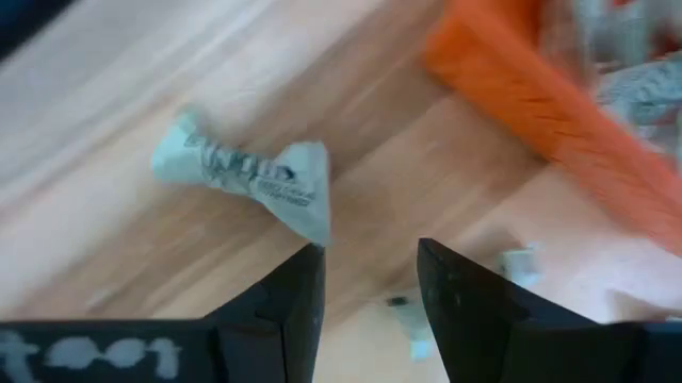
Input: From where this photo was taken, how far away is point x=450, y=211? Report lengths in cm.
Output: It's about 12.3 cm away.
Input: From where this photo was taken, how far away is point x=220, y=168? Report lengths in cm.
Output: It's about 9.7 cm away.
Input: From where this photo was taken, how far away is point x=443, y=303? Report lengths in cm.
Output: It's about 8.5 cm away.
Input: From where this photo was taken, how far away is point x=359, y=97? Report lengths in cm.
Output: It's about 11.0 cm away.
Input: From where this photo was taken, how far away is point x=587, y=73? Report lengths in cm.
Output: It's about 10.1 cm away.
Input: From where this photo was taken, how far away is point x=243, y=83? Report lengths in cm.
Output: It's about 10.4 cm away.
